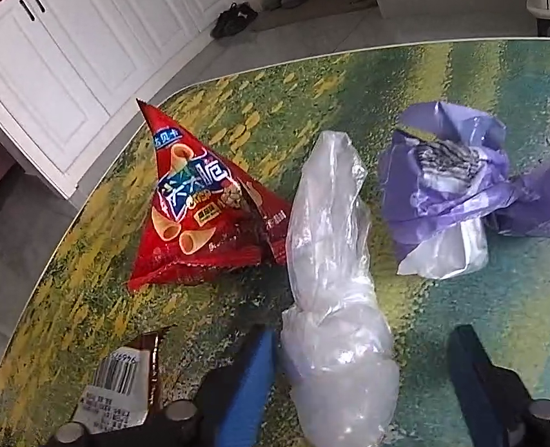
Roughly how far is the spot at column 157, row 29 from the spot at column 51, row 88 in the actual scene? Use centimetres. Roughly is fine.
About 65 centimetres
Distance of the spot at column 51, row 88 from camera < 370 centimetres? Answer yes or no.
Yes
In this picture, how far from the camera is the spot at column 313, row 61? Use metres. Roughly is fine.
About 0.29 metres
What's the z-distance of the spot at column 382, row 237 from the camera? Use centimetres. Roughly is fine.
About 16 centimetres
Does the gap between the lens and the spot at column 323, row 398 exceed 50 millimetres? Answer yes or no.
Yes
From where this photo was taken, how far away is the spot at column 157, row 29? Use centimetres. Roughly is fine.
About 187 centimetres
